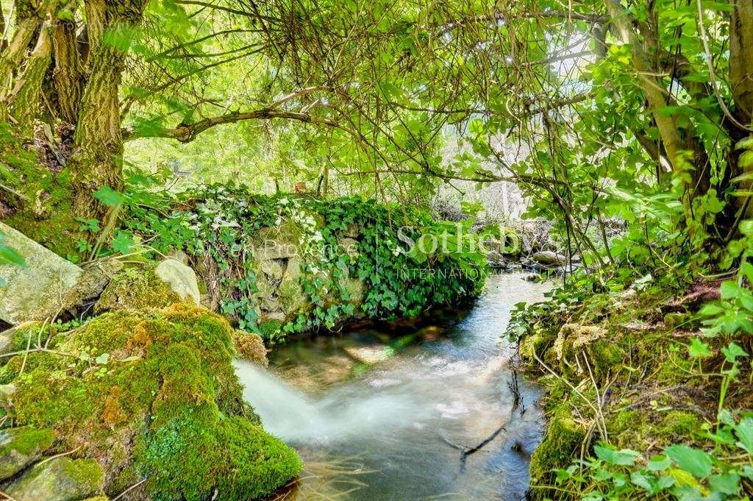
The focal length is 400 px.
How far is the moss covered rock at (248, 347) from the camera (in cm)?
296.9
